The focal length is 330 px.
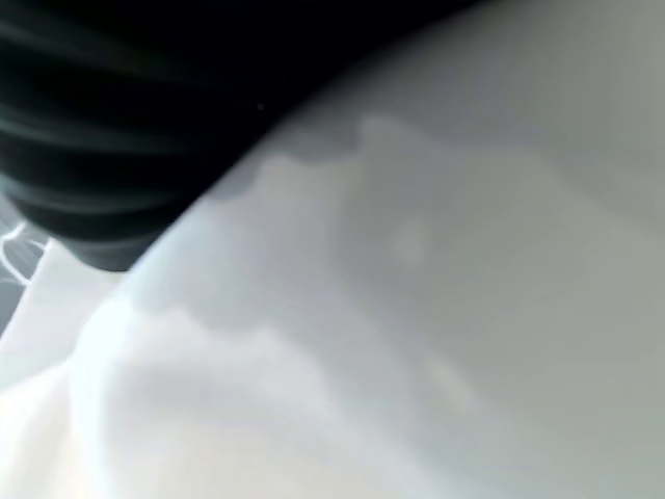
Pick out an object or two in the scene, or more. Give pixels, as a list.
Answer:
- white cloth [416,312]

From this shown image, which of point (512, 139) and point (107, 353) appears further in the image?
point (512, 139)

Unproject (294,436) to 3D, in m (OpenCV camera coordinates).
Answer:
(-0.004, 0.032, 0.062)

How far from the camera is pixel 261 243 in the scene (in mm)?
74

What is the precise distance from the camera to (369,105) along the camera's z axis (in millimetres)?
136

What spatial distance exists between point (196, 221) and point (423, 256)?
0.253ft

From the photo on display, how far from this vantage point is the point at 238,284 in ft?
0.23

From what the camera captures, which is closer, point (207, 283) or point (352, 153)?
point (207, 283)

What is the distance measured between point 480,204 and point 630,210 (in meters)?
0.04

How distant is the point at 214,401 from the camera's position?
65mm

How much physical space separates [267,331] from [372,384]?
5.2cm

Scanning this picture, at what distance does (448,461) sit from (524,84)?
0.14 meters

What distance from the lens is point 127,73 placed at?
3.90 inches

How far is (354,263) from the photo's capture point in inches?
4.74

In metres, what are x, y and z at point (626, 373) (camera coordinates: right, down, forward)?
(0.086, 0.030, 0.091)

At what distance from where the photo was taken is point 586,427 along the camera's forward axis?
91 mm

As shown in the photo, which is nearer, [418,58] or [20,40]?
[20,40]

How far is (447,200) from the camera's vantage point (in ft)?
0.40
